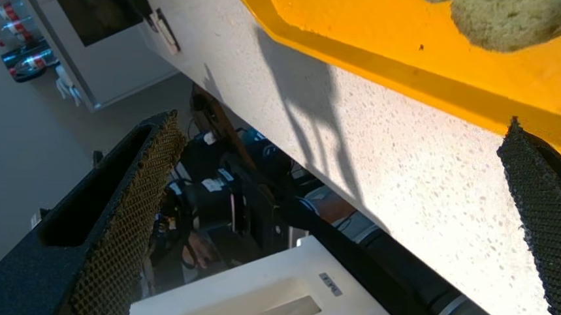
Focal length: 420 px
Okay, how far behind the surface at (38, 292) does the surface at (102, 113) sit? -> ~2.12 m
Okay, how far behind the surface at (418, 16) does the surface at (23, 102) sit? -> ~1.87 m
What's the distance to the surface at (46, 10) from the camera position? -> ~1.84 m
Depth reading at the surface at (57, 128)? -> ~2.16 m
